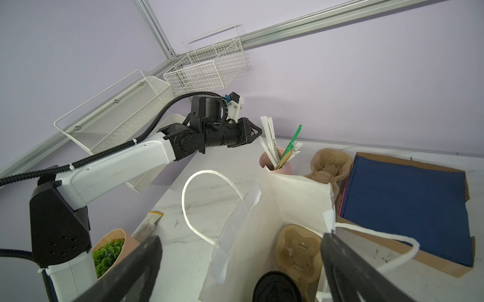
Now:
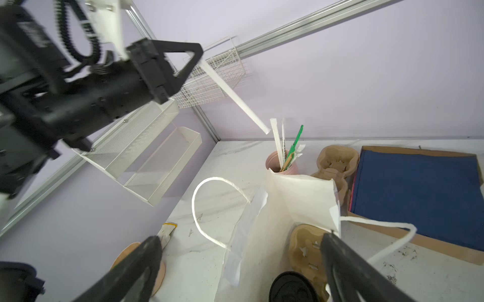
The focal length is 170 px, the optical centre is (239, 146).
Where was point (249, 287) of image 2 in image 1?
[234, 284]
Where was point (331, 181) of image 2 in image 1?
[328, 185]
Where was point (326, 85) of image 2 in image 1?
[327, 87]
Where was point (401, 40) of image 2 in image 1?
[407, 49]
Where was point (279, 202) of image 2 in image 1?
[271, 200]
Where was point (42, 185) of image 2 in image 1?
[18, 161]
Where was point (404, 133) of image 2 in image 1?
[397, 143]
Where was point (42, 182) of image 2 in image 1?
[18, 157]
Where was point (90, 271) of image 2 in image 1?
hidden
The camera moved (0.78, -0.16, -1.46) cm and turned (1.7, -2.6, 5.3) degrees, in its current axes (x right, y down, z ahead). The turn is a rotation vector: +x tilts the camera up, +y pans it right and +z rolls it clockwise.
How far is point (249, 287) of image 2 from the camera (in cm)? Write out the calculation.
Match in image 1: (234, 284)
Lens distortion: small, but non-square pixels can throw off triangulation
Estimated depth: about 29.5 cm
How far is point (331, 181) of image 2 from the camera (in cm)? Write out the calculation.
Match in image 1: (328, 185)
Lens distortion: small
Corrected for the turn = (328, 185) rotated by (-1.7, 2.6, -5.3) degrees = (342, 182)
Shift in x = 342 - 331 = 11 px
Pixels from centre = 342 - 239 = 103 px
Depth = (focal length * move right - pixels from centre * move ahead) / shift = (170 * 0.78 - 103 * (-1.46)) / 11 = (132.6 - (-150.38)) / 11 = 282.98 / 11 = 25.7 cm
